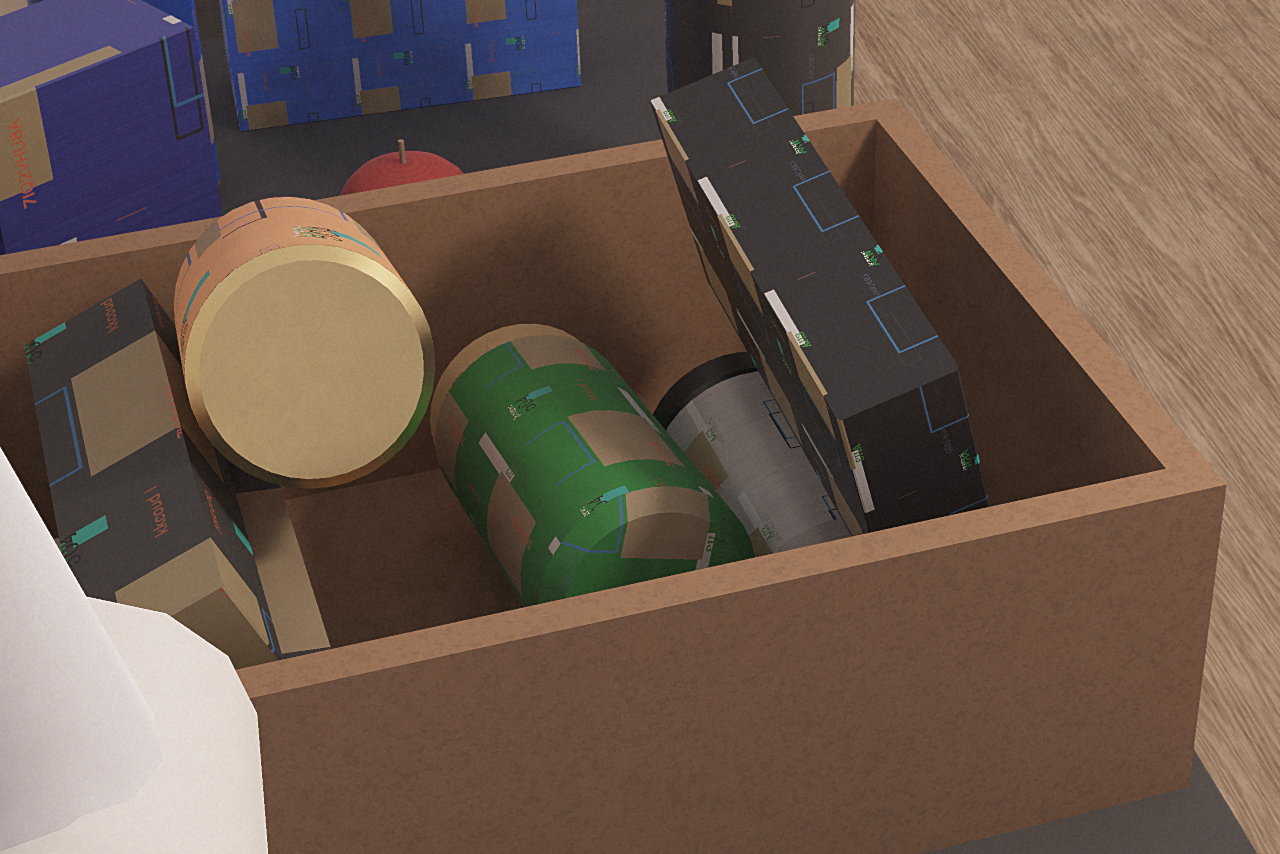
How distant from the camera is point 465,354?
87.6cm

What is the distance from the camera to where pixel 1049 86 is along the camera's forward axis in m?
2.821

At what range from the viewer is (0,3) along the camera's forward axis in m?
2.698

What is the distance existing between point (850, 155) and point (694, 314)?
8.4cm

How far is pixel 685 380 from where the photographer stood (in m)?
0.874

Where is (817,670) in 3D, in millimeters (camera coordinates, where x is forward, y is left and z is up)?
(715, -51, -70)

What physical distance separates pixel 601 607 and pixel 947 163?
0.274 meters

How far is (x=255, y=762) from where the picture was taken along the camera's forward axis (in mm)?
530

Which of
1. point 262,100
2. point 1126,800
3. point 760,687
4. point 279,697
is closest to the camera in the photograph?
point 279,697

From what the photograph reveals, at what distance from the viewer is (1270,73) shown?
2.828m

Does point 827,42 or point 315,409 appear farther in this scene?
point 827,42

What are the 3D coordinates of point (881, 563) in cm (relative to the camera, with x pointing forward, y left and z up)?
(69.9, -6.8, -3.9)

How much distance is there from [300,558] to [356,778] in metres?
0.103

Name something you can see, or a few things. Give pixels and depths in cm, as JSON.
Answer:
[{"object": "box", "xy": [820, 307], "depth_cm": 73.7}]

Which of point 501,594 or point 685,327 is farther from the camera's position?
point 685,327

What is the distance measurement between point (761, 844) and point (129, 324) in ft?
0.871

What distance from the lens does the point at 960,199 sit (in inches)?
34.01

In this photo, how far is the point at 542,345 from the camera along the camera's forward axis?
85.9 centimetres
